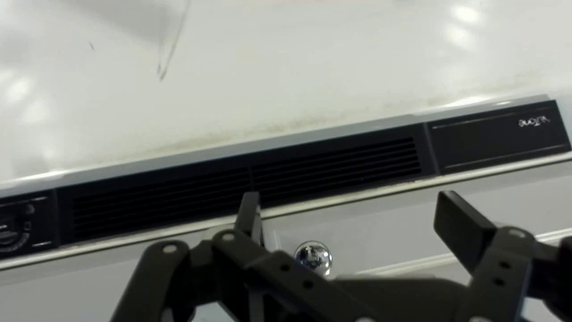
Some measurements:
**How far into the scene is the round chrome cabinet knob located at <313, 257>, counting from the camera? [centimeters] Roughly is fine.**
27

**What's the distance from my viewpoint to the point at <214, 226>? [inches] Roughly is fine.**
11

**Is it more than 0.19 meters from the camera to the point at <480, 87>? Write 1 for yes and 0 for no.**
1

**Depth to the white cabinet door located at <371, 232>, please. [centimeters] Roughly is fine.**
28

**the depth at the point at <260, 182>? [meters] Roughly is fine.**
0.28

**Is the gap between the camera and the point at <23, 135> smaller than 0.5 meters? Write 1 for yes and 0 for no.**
1

